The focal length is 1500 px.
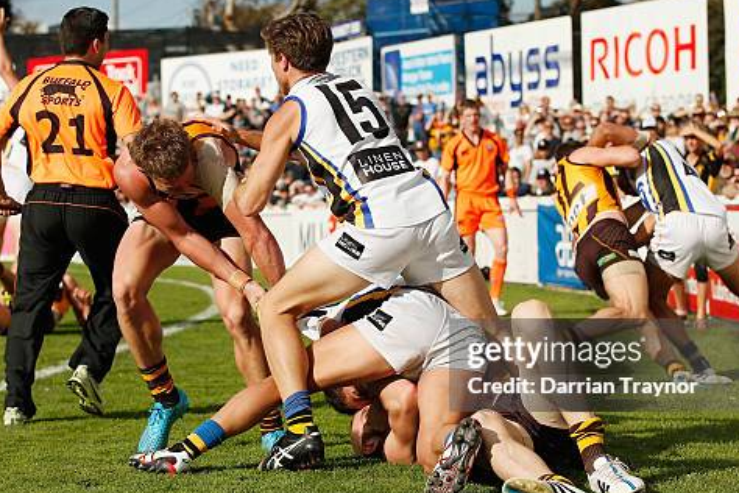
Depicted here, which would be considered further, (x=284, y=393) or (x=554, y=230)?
(x=554, y=230)

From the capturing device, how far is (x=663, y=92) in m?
24.0

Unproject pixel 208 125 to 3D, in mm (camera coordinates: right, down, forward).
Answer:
(-801, -600, 7451)

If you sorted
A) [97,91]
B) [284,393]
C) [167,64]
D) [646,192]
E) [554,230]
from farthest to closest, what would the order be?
[167,64] → [554,230] → [646,192] → [97,91] → [284,393]

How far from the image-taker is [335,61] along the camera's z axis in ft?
121

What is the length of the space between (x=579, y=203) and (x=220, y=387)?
9.15ft

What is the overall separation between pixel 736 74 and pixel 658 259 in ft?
40.5

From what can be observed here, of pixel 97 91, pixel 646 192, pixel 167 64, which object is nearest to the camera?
pixel 97 91

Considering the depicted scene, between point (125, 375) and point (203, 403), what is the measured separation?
75.1 inches

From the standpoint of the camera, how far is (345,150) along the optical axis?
21.6ft

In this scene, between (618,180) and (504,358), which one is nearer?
(504,358)

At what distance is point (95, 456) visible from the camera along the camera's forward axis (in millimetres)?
7470

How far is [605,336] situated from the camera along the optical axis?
8.94 m

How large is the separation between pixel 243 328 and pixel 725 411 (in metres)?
2.91

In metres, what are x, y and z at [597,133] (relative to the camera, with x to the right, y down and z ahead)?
(1.57, -0.78, 10.35)

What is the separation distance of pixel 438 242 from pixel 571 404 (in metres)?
0.92

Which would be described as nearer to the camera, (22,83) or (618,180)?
(22,83)

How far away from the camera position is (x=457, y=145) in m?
17.4

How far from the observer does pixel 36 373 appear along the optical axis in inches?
451

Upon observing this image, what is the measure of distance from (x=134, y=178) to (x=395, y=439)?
70.1 inches

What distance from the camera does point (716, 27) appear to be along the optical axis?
34138 millimetres

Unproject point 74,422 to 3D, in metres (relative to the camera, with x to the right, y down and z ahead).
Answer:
(-1.75, 1.04, 8.85)

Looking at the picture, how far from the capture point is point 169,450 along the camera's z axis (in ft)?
22.6
